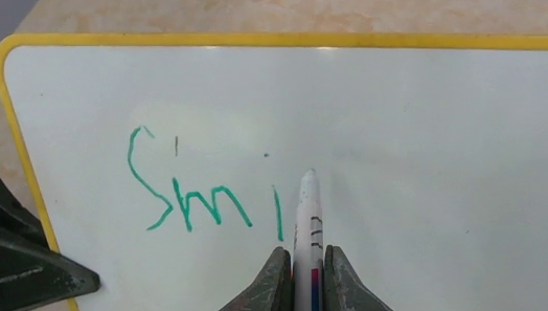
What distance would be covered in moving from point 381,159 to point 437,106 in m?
0.04

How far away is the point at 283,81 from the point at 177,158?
77 mm

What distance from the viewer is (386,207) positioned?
221mm

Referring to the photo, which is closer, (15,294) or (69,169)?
(69,169)

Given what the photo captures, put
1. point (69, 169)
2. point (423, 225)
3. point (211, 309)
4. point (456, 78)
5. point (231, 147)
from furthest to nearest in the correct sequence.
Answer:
1. point (211, 309)
2. point (69, 169)
3. point (231, 147)
4. point (423, 225)
5. point (456, 78)

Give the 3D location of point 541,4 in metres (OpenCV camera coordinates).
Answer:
(0.299, -0.169, 0.488)

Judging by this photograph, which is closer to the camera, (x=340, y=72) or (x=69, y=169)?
(x=340, y=72)

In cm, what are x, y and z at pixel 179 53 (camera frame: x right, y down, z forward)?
(-4.5, -4.9, 23.0)

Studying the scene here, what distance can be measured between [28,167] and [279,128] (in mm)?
160

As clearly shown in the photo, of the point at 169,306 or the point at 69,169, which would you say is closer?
the point at 69,169

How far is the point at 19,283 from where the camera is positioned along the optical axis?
299mm

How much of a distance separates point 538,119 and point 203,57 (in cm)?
15.6

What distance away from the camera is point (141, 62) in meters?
0.24

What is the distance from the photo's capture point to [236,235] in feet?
0.87

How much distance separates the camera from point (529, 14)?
0.48 meters

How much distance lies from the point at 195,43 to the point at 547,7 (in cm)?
44.2

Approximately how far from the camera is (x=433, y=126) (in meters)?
0.20

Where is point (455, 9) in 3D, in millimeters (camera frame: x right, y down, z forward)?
(208, -166, 511)

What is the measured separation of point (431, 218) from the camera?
21.5 centimetres

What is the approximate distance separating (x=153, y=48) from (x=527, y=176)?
0.19 meters

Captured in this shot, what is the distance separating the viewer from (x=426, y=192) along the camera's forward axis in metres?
0.21

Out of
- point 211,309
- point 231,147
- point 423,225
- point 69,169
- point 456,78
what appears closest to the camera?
point 456,78

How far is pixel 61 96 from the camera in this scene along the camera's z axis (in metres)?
0.26
